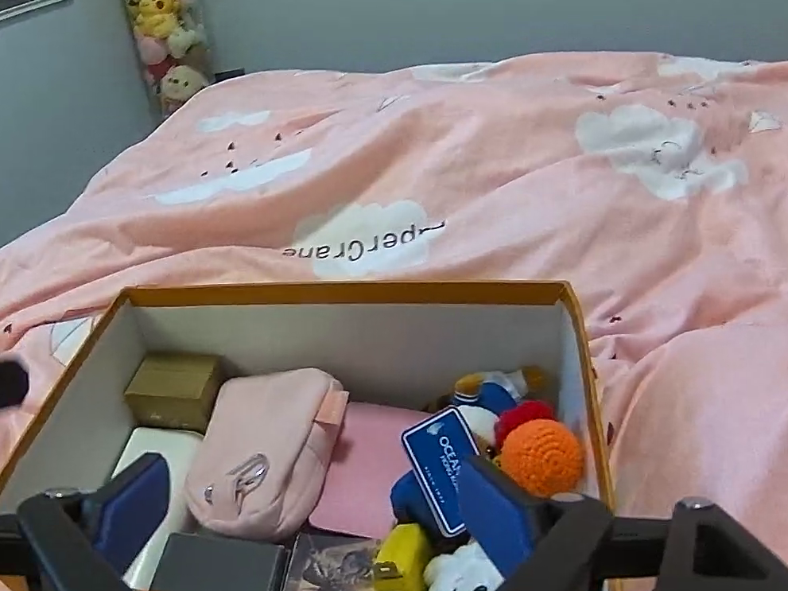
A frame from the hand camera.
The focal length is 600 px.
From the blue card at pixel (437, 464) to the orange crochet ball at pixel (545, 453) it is 0.055 meters.
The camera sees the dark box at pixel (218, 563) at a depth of 0.309 meters.
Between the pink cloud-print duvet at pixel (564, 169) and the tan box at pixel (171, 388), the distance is 0.418 meters.
